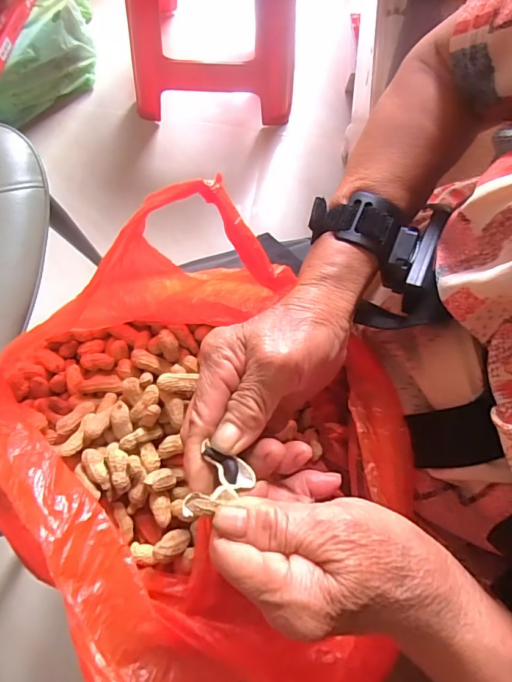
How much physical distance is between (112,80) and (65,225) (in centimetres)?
52.1

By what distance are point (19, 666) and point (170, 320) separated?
0.733 meters

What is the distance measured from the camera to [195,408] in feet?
0.808

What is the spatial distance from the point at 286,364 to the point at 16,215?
362 mm

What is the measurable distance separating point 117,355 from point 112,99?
0.848 m

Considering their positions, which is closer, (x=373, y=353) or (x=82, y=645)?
(x=82, y=645)

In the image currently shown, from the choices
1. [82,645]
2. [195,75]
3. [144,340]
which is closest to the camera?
[82,645]

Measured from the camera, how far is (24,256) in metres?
0.434

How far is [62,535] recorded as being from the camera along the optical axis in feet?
0.944

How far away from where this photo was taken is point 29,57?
75.2cm

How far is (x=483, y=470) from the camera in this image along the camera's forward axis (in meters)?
0.269

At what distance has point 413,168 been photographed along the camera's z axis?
27.2 centimetres

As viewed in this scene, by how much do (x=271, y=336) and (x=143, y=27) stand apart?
83.5 centimetres

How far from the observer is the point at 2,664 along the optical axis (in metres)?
0.762

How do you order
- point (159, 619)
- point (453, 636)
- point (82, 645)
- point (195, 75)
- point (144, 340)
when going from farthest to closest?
1. point (195, 75)
2. point (144, 340)
3. point (159, 619)
4. point (82, 645)
5. point (453, 636)

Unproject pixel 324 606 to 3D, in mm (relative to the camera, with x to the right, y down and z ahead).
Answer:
(26, 103, 204)

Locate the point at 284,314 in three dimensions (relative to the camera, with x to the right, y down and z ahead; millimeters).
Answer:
(15, -18, 251)

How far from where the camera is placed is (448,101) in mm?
259

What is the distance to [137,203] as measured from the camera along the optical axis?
900 mm

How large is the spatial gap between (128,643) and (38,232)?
1.197 feet

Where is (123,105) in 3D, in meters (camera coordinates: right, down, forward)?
(-0.317, -0.564, 0.934)

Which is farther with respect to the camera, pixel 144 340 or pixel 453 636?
pixel 144 340

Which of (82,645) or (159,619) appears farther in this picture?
(159,619)
